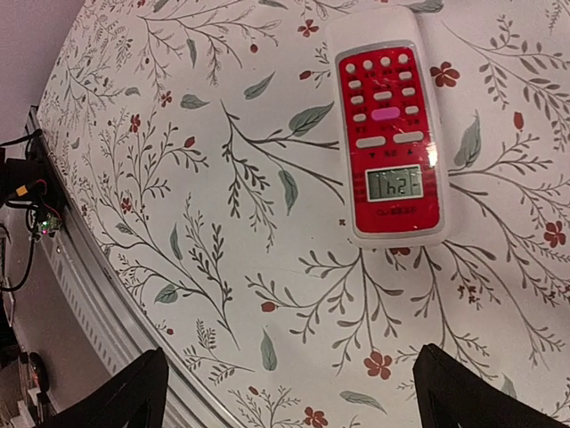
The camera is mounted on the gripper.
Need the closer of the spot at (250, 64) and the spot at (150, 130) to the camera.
the spot at (250, 64)
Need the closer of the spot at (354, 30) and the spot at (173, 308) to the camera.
the spot at (354, 30)
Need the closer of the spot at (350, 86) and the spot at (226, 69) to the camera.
the spot at (350, 86)
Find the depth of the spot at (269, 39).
7.5 inches
